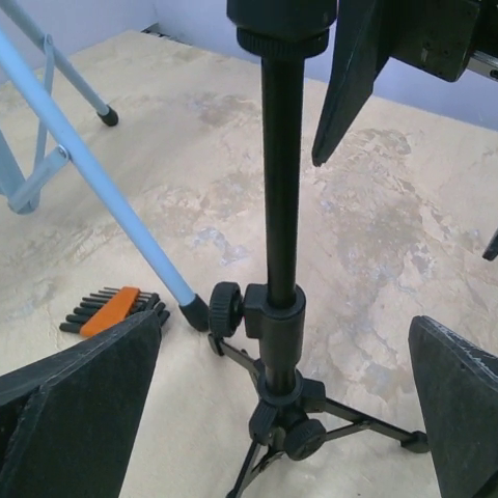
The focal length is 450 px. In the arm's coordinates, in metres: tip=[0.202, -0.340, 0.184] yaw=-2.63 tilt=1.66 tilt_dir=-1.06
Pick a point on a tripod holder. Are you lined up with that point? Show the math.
Tripod holder: at (282, 26)
Going straight down, the gripper lands at: (285, 443)
Error right in the image ≈ 0.000 m
Error up in the image ≈ 0.007 m
Image right, in the arm's axes = (cos(yaw), sin(yaw)) = (cos(-2.63), sin(-2.63)) = (-0.872, -0.490)
Image up, in the arm's axes = (-sin(yaw), cos(yaw)) = (0.490, -0.872)
Move = error right × image right + error up × image up = 0.000 × (-0.872, -0.490) + 0.007 × (0.490, -0.872) = (0.003, -0.006) m
New position = tip + move = (0.202, -0.340) + (0.003, -0.006) = (0.205, -0.346) m
Distance to move = √(0.003² + (-0.006)²) = 0.007 m
Lined up (within 0.02 m)? 0.007 < 0.02, so yes
